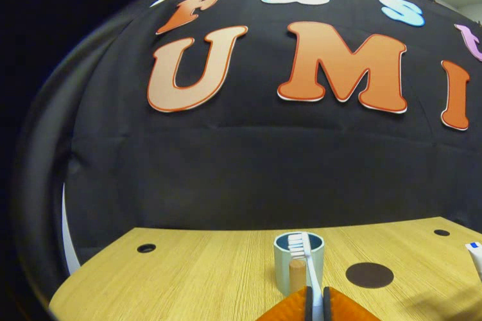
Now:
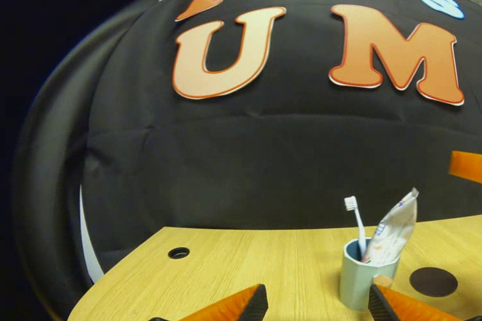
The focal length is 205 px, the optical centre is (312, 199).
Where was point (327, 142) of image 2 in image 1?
[274, 150]
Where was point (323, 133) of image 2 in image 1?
[271, 142]
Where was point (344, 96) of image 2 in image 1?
[291, 109]
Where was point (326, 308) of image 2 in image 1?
[264, 293]
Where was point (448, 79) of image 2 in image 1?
[391, 89]
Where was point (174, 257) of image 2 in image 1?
[142, 252]
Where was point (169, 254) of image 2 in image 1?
[138, 249]
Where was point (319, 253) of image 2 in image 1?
[267, 250]
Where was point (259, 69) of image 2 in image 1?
[218, 86]
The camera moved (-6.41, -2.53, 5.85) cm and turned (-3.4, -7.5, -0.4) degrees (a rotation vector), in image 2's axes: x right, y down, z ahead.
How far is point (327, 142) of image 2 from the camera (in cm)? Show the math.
In image 1: (274, 150)
Lens distortion: too large to triangulate
Estimated depth: about 45.4 cm
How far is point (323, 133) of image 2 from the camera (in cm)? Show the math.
In image 1: (271, 142)
Lens distortion: too large to triangulate
Estimated depth: about 44.6 cm
